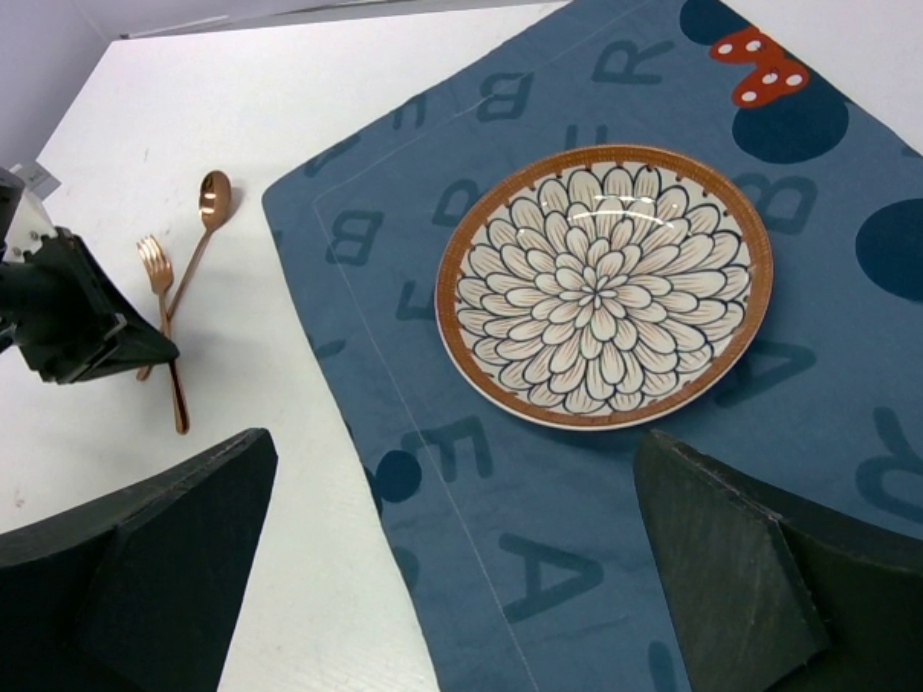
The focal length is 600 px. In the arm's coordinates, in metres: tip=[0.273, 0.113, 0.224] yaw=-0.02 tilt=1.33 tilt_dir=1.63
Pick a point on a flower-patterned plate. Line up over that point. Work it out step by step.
Flower-patterned plate: at (602, 289)
Where the gripper would land: (580, 562)
Gap right in the picture ≈ 0.032 m
Gap up in the picture ≈ 0.171 m
Picture right, in the arm's axes = (cos(yaw), sin(yaw)) = (cos(-0.02), sin(-0.02)) = (1.000, -0.020)
Picture up, in the arm's axes = (-sin(yaw), cos(yaw)) = (0.020, 1.000)
Move = gap right × picture right + gap up × picture up = 0.032 × (1.000, -0.020) + 0.171 × (0.020, 1.000) = (0.035, 0.170) m
Goal = tip + move = (0.273, 0.113) + (0.035, 0.170) = (0.308, 0.283) m
Length of the move = √(0.035² + 0.170²) = 0.174 m
Lined up before moving (within 0.02 m)? 0.174 ≥ 0.02, so no
